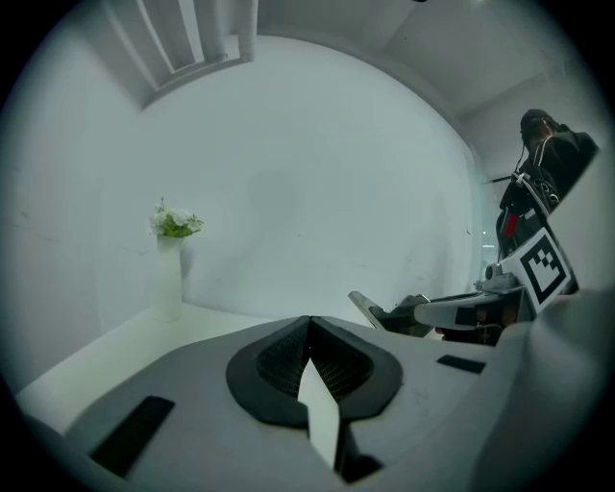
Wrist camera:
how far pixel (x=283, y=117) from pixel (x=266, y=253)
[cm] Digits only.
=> 53.0
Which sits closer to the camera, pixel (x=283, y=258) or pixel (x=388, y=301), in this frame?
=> pixel (x=283, y=258)
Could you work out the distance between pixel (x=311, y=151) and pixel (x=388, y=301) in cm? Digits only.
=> 71.8
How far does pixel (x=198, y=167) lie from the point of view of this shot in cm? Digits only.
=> 39.7
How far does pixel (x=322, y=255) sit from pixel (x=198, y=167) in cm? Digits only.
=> 54.1
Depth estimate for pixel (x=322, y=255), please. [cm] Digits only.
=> 51.3
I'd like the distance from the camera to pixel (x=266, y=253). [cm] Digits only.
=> 46.7
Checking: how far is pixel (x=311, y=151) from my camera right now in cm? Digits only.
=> 48.9
